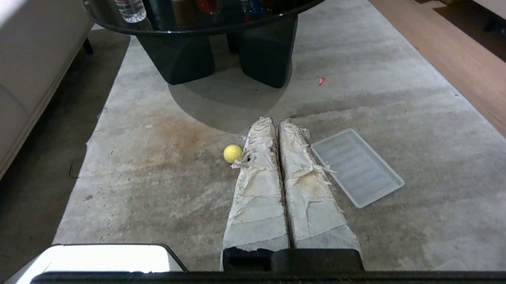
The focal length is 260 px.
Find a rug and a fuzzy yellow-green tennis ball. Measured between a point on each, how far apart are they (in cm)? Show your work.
Rug: pixel (151, 195), depth ≈ 86.7 cm
Fuzzy yellow-green tennis ball: pixel (232, 152), depth ≈ 88.3 cm
Difference in the image plane ≈ 30.9 cm
Depth difference = 88.3 - 86.7 = 1.6 cm
Distance = √(difference in the image plane² + depth difference²) = √(30.9² + 1.6²) = 30.9 cm
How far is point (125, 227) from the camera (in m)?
0.803
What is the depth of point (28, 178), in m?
0.956
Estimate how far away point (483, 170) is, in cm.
81.0
